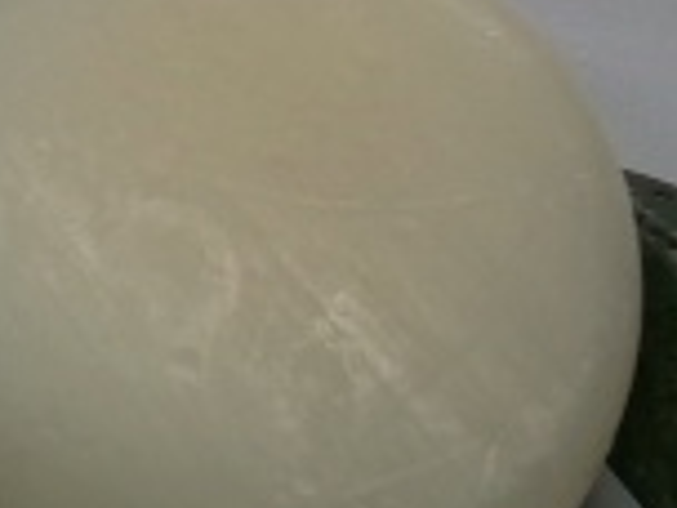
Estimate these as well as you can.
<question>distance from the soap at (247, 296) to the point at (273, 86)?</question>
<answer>Approximately 1.7 cm.</answer>
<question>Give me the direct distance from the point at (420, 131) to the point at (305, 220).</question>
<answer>Approximately 1.2 cm.</answer>
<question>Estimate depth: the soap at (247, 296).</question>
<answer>Approximately 7.0 cm.</answer>
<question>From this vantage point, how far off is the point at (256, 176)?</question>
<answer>Approximately 7.3 cm.</answer>
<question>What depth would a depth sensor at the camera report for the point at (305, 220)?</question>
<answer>Approximately 7.3 cm.</answer>
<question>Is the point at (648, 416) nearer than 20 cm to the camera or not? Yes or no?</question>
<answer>Yes.</answer>
